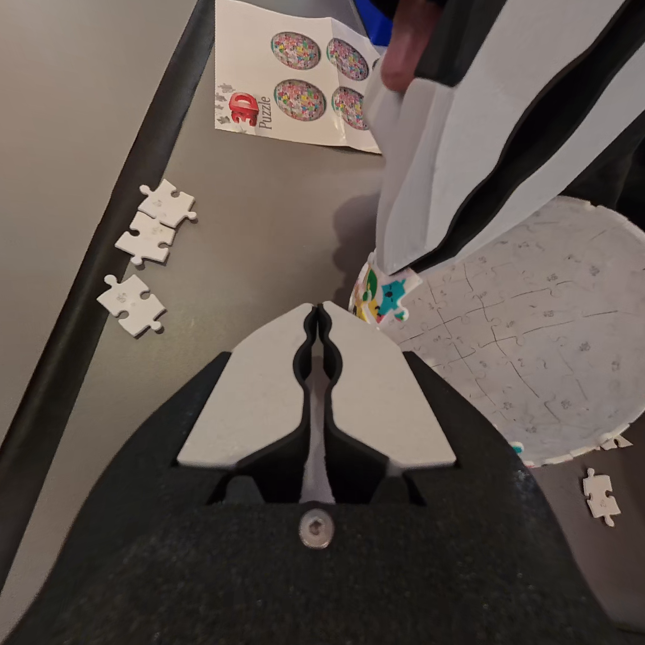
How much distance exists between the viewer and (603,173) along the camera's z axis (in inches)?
9.41

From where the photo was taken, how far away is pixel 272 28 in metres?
0.270

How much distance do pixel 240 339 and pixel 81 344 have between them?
0.279 ft

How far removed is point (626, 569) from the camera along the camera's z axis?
212mm

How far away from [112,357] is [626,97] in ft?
0.749

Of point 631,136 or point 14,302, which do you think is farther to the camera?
point 14,302

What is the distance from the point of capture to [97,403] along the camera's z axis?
15.5 cm

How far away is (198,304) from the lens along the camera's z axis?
18.4 centimetres

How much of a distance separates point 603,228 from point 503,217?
5.7 centimetres

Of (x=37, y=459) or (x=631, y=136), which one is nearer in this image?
(x=631, y=136)

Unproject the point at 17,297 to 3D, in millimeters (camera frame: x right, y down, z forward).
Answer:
(-168, -13, 158)

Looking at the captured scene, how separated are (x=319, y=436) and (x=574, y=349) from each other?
0.138 meters

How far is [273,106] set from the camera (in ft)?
0.804

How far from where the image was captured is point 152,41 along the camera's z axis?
0.755ft

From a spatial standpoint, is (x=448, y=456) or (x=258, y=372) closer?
(x=448, y=456)

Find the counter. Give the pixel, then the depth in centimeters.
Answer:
(267, 213), 21.6 centimeters

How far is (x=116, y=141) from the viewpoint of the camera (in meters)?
0.199

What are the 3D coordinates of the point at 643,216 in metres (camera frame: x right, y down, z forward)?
(0.300, -0.099, 0.275)
